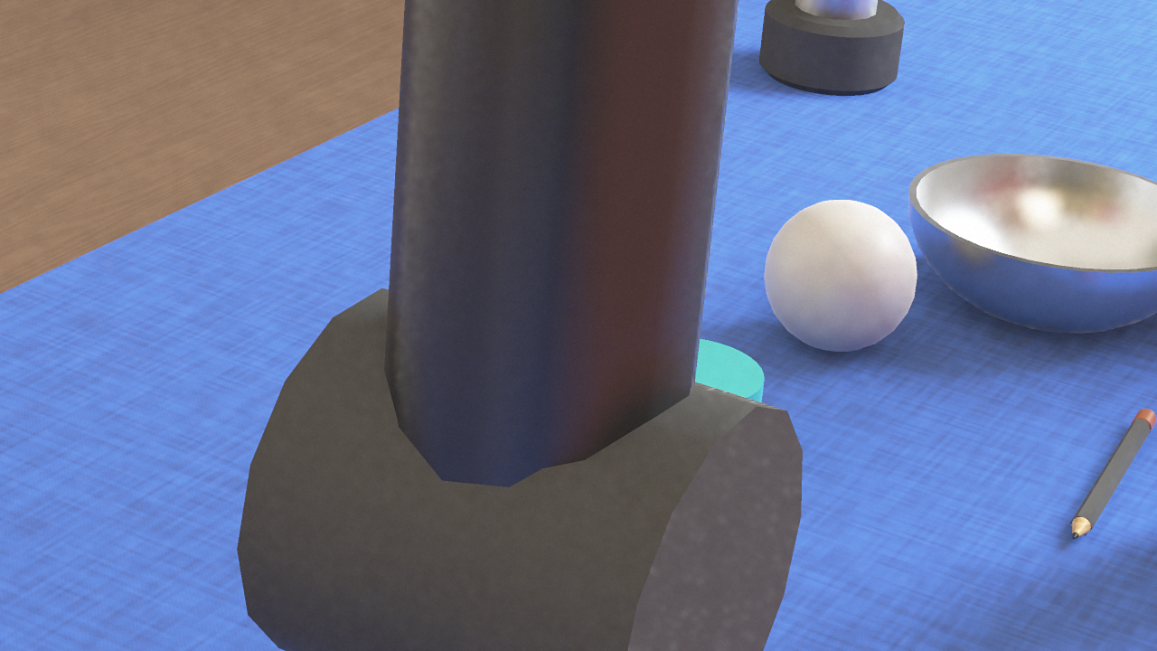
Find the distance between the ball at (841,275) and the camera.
Approx. 880mm

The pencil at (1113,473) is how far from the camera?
Approx. 828mm

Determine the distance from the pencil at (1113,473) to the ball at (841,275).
Approx. 122mm

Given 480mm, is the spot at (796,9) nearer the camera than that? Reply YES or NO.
NO

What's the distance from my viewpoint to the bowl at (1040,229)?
Approx. 1004mm

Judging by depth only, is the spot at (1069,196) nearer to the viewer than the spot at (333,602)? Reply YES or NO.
NO

